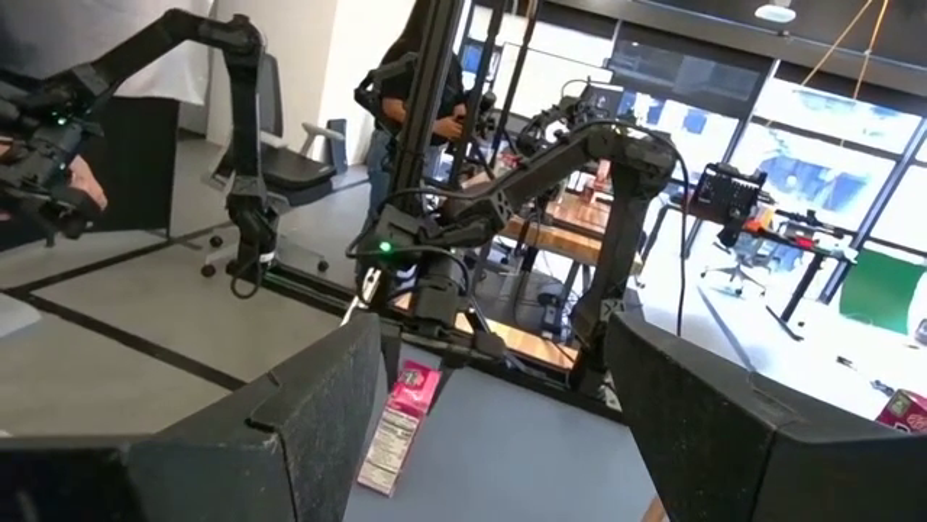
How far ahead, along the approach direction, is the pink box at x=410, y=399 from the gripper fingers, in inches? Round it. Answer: 11 inches
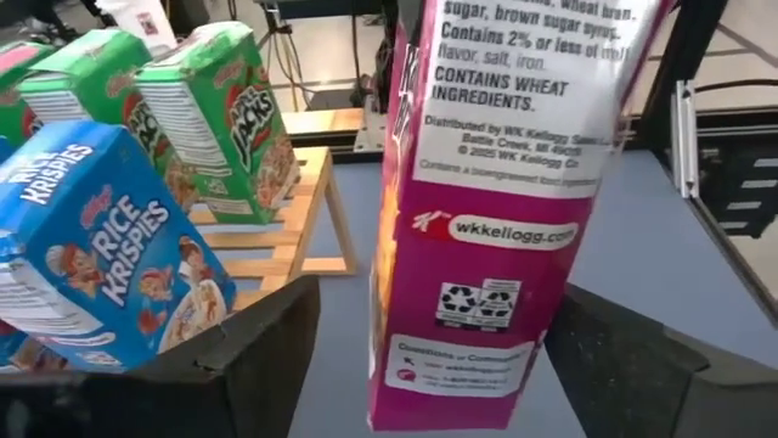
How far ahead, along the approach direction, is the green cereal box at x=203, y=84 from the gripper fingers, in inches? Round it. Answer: 5 inches
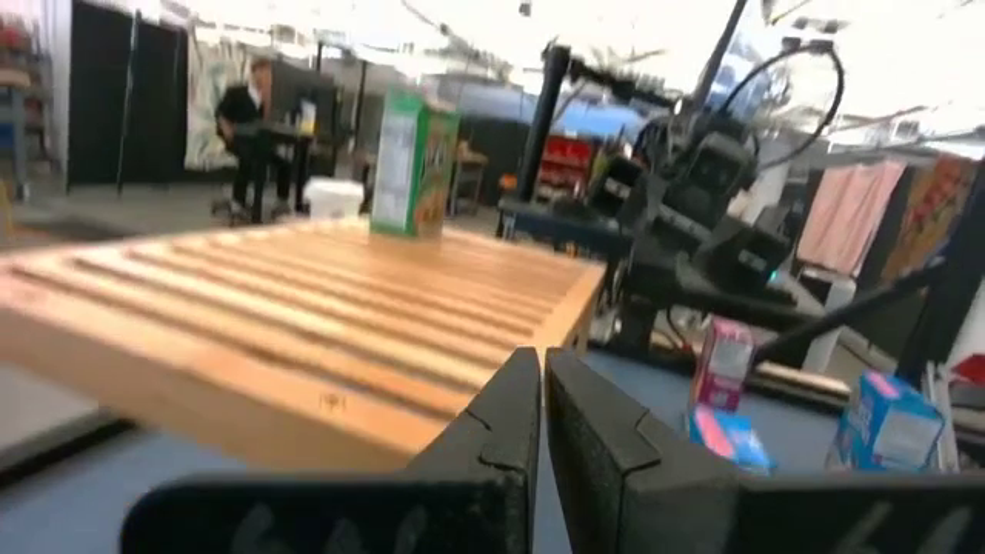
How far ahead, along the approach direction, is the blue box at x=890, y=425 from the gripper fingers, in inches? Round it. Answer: 10 inches
